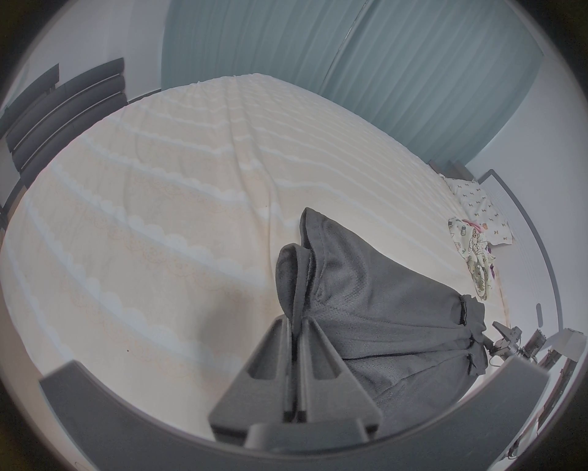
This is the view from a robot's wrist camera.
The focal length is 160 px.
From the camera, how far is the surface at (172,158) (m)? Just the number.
0.182
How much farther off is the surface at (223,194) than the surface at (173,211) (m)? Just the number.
0.030
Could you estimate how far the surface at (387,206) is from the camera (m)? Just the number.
0.305
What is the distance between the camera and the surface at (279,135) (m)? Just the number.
0.301
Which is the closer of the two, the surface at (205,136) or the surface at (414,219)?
surface at (205,136)
